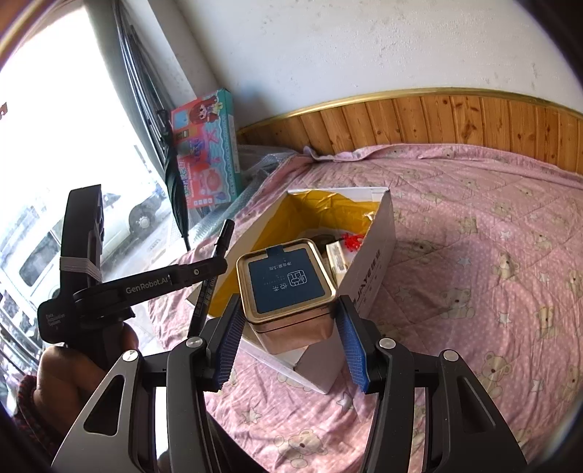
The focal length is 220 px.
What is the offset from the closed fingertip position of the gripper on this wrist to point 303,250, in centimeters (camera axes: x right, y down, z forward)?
(0.7, -3.1, -0.3)

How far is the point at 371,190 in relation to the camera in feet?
1.158

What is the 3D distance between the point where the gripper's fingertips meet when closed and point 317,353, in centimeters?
10.3

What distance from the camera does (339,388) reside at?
0.242m

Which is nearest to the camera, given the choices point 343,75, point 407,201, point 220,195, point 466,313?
point 466,313

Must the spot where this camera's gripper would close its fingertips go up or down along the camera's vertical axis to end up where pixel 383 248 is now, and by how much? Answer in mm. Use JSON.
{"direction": "up", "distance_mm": 25}

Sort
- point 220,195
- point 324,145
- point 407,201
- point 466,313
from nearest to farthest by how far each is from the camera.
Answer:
point 466,313 < point 407,201 < point 324,145 < point 220,195

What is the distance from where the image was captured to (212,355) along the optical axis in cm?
7.1

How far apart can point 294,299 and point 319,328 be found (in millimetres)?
27

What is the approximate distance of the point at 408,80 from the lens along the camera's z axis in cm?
44.4

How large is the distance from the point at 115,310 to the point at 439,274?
406 millimetres

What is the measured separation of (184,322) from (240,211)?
43.9 centimetres

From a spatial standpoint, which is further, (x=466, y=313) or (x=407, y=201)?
(x=407, y=201)

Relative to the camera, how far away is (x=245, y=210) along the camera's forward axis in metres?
0.759

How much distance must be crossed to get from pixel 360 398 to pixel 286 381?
0.110m

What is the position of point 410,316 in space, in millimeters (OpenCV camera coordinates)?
(176, 110, 278)

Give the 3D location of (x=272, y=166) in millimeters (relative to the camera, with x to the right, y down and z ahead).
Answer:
(-61, -278, 797)

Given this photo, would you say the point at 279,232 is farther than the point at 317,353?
Yes

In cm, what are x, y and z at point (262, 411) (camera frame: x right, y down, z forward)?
(-3.7, 24.0, 24.7)

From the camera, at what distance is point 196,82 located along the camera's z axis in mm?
772

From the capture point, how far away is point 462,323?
0.745 ft

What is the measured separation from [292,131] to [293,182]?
254mm

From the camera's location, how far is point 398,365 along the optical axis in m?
0.062

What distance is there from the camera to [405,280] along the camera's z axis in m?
0.329

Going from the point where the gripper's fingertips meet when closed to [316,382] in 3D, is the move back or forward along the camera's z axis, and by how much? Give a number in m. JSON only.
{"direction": "forward", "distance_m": 0.079}

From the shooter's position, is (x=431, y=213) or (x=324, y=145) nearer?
(x=431, y=213)

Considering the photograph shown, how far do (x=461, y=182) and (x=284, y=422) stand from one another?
0.632 meters
